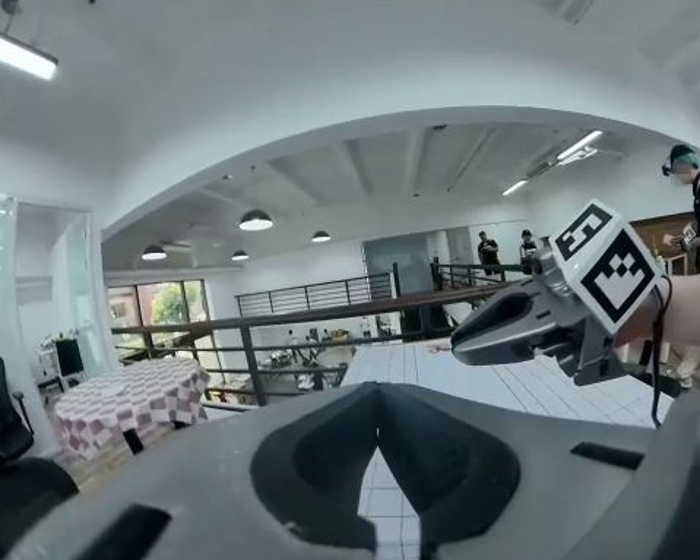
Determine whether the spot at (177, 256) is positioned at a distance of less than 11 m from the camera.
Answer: Yes.
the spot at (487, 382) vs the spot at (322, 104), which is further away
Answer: The spot at (322, 104).
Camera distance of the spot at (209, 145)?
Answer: About 1.45 m.
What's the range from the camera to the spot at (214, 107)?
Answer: About 1.43 m.
